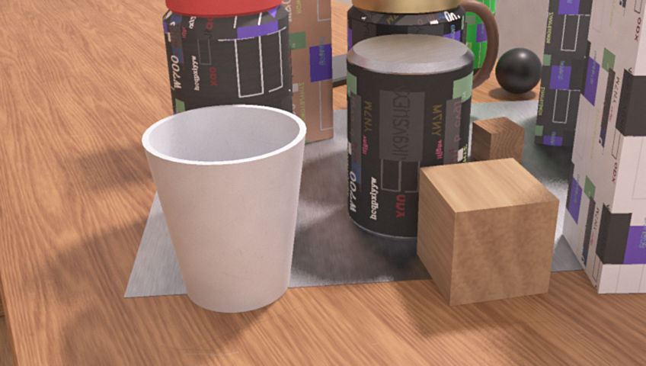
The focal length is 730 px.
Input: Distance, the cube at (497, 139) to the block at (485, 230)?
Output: approximately 17.6 cm
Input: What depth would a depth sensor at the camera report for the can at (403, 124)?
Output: approximately 40.5 cm
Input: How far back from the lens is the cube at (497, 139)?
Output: approximately 52.5 cm
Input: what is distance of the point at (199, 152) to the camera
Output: approximately 40.2 cm
